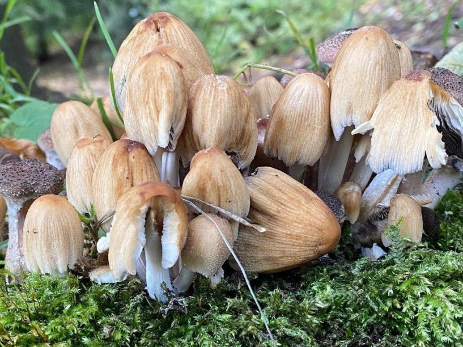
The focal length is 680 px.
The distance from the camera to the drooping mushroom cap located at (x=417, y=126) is 0.202 metres.
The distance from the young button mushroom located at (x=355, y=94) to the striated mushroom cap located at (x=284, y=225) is 0.046 metres.
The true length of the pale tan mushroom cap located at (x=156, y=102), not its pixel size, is 0.030 metres.
